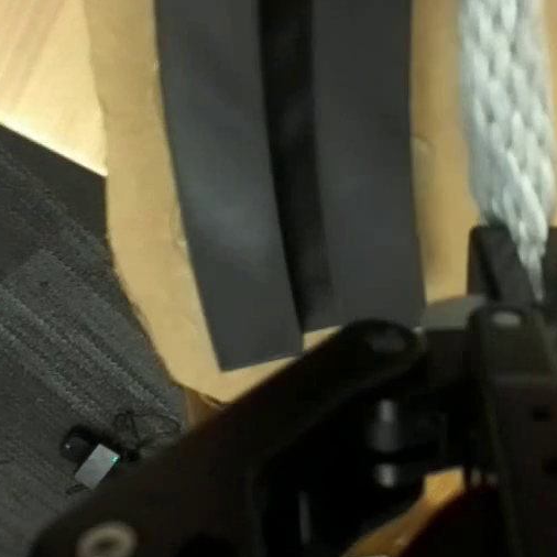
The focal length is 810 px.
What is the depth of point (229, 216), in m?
0.220
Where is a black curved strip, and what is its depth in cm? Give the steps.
Pixel: (370, 71)
Edge pixels: (314, 91), (410, 91)
Size in pixels = 410 - 314 = 96 px
Real size ≈ 2.5 cm
Distance = focal length * real size / size in pixels = 810 * 2.5 / 96 = 21.1 cm
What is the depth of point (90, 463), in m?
1.397
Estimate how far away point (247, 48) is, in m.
0.205
